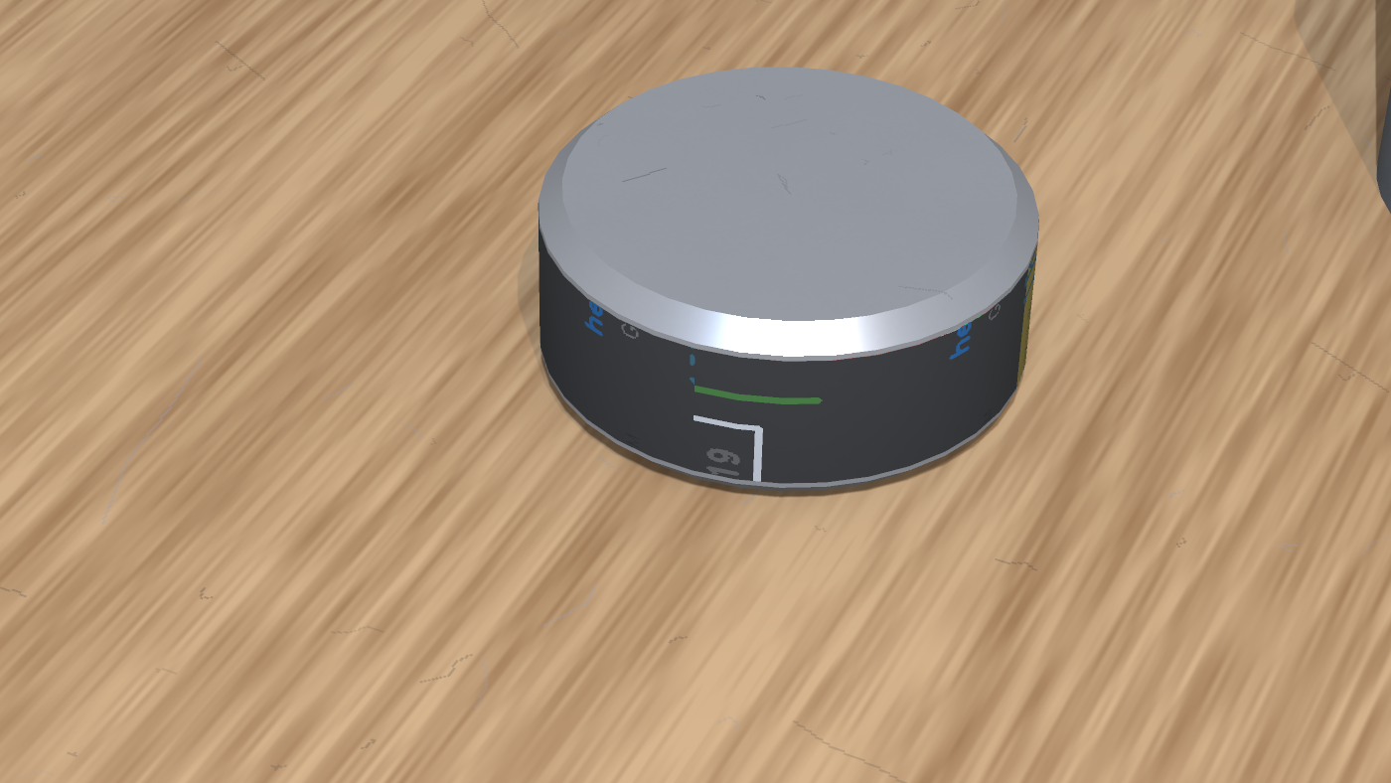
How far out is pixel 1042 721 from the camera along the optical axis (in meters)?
0.50

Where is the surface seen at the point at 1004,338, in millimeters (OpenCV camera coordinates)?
(51, -9, 540)

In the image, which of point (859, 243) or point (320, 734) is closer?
point (320, 734)

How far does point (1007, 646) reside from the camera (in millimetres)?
511

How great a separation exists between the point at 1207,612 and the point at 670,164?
119 millimetres

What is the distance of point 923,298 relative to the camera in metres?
0.53

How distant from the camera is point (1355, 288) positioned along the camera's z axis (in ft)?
1.94

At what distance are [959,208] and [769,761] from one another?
0.11 metres

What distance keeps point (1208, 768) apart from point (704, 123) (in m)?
0.15

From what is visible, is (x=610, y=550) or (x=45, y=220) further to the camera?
(x=45, y=220)

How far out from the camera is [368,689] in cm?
50.0

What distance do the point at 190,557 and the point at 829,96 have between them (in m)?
0.14

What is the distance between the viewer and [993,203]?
1.794 feet

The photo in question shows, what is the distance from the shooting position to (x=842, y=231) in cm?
53.9

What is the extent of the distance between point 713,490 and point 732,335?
0.03m

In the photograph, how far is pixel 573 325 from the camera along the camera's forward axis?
53.9cm

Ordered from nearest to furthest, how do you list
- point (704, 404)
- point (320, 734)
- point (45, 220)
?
point (320, 734) → point (704, 404) → point (45, 220)

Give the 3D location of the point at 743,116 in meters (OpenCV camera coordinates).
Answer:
(0.008, -0.048, 0.567)

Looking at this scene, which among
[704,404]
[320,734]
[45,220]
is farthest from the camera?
[45,220]

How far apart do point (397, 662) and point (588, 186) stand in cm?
9.3

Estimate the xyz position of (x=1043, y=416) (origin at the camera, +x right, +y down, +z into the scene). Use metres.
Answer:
(0.060, 0.004, 0.558)

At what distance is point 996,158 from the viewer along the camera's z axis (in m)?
0.56
